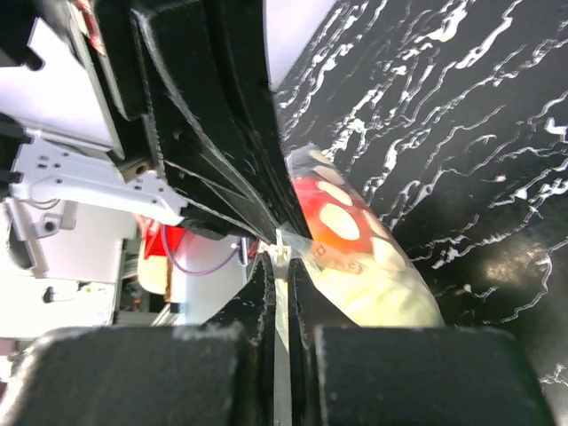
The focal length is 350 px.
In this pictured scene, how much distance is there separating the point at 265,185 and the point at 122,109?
64mm

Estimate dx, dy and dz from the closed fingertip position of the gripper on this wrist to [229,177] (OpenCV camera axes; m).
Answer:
(-0.025, -0.038, 0.011)

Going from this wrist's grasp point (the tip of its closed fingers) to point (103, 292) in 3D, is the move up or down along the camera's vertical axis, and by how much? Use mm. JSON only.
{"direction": "down", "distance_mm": 481}

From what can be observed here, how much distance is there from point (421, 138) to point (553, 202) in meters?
0.14

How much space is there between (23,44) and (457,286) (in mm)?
336

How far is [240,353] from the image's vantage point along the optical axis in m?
0.04

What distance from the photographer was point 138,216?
104.0 cm

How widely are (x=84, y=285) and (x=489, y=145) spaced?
251.5 centimetres

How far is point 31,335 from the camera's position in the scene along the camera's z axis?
2.60 m

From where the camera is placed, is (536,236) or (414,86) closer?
(536,236)

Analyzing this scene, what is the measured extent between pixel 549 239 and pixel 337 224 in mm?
153

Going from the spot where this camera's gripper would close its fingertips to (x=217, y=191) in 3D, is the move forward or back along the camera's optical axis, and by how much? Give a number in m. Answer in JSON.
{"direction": "forward", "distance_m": 0.034}

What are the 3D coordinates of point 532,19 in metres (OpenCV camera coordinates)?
(0.195, -0.156, 0.273)

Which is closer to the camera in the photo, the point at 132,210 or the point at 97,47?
the point at 97,47

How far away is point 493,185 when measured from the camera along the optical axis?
0.28 metres

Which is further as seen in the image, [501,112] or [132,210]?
[132,210]

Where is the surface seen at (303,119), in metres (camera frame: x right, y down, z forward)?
(0.026, -0.154, 0.550)

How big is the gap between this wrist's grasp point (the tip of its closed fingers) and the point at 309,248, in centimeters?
2.6

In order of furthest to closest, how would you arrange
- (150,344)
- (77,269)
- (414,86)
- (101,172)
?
1. (77,269)
2. (101,172)
3. (414,86)
4. (150,344)

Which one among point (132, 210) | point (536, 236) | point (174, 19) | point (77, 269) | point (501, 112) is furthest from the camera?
point (77, 269)

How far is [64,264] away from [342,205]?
2.42 meters

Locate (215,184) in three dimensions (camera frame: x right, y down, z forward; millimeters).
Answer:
(-34, -16, 166)

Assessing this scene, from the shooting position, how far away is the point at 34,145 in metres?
0.39

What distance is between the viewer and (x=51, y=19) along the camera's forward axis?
166 mm

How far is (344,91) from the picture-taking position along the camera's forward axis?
0.47 m

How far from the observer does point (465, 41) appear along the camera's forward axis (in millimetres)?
322

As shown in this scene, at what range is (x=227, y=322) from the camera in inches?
3.04
